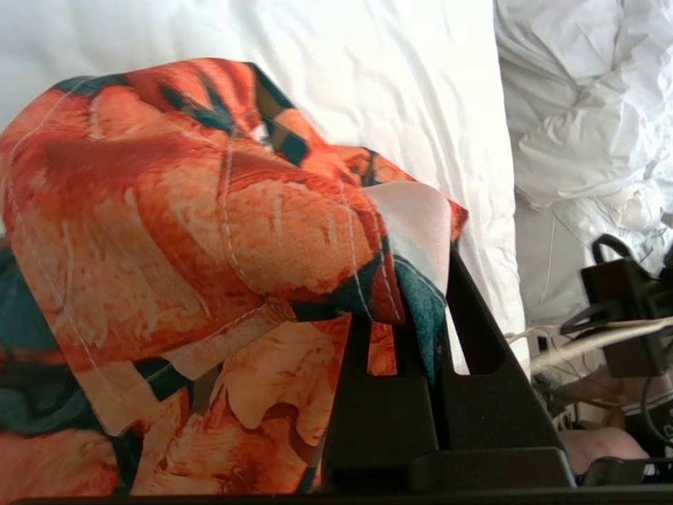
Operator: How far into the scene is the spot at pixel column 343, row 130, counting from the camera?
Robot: 44 centimetres
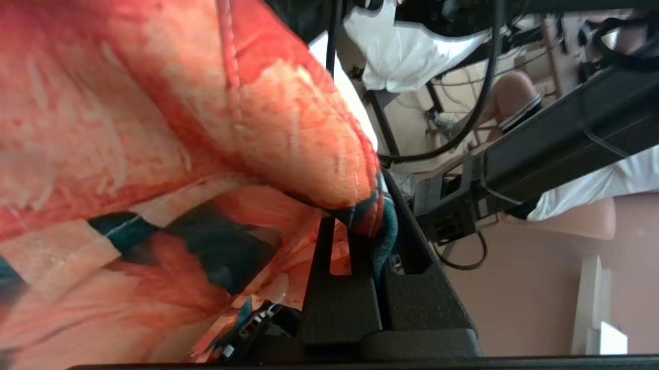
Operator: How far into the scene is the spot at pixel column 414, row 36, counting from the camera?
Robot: 94 centimetres
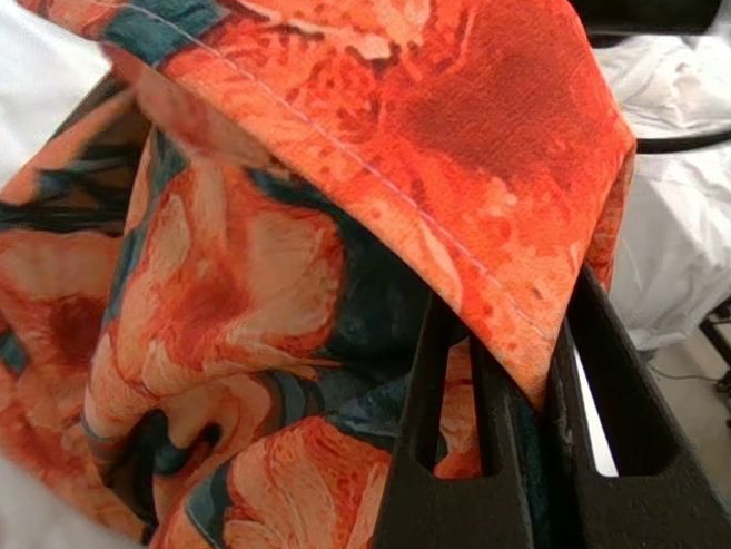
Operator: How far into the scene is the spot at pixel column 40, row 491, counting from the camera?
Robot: 40 centimetres
